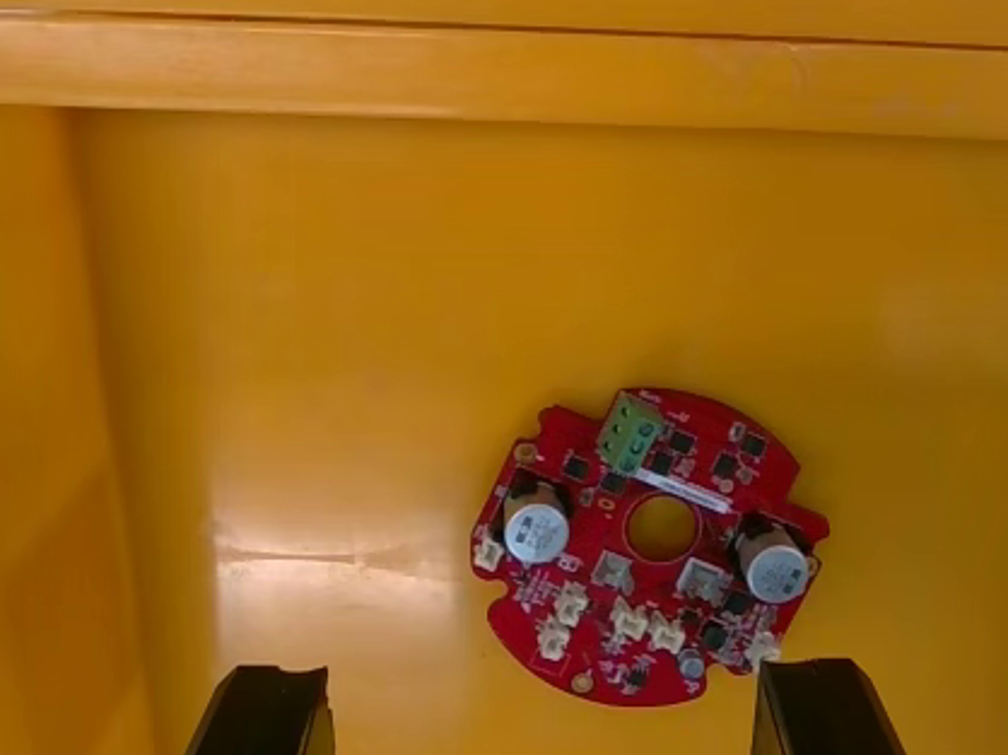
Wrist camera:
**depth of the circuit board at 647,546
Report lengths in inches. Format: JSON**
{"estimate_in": 10.1}

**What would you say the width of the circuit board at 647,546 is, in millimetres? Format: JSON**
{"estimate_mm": 89}

